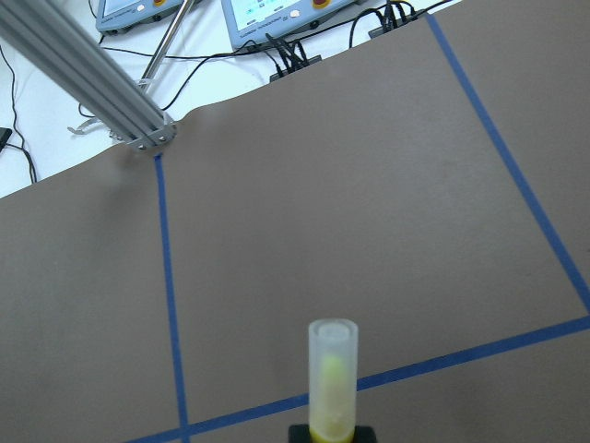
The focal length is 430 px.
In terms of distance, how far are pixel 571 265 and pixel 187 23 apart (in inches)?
30.98

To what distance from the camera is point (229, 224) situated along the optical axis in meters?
0.502

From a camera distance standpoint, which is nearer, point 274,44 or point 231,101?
point 231,101

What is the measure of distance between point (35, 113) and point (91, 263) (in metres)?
0.538

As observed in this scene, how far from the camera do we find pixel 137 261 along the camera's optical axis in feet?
1.726

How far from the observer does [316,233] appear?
1.512 feet

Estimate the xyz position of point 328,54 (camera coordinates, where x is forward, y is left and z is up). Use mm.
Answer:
(687, -54, 267)

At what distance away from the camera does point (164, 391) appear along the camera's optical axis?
0.448 metres

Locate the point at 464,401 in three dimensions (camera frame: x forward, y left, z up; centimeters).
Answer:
(35.6, -14.2, -15.2)

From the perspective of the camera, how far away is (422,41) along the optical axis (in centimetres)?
51.2

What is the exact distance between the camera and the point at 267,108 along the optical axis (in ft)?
1.808

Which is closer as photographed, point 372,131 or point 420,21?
point 372,131

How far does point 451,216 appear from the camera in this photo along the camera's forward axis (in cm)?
42.0

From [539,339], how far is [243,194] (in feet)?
1.102

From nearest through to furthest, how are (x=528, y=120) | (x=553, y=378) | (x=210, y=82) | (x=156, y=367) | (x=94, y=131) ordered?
(x=553, y=378) → (x=528, y=120) → (x=156, y=367) → (x=210, y=82) → (x=94, y=131)

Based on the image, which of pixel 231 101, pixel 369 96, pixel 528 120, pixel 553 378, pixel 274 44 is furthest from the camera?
pixel 274 44

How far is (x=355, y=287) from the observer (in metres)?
0.424

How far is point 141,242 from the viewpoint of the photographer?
535 mm

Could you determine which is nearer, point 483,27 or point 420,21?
point 483,27

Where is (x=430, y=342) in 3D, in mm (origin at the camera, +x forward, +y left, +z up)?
(382, -122, -110)

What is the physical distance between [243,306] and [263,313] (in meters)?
0.024

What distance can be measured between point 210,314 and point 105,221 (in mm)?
217

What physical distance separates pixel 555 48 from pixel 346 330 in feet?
1.511
